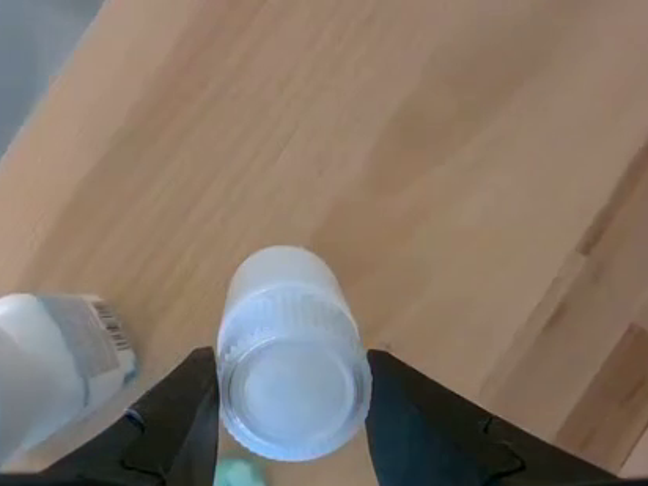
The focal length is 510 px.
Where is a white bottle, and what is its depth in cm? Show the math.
Location: (293, 367)
Opposite edges: (219, 357), (364, 349)
Apparent span = sqrt((364 - 219)^2 + (357 - 349)^2) = 145 px
Actual span ≈ 2.8 cm
Distance from the camera = focal length * actual span / apparent span = 510 * 2.8 / 145 = 9.8 cm
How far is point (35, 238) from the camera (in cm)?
19.1
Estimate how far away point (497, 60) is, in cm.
18.3
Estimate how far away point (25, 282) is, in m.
0.191
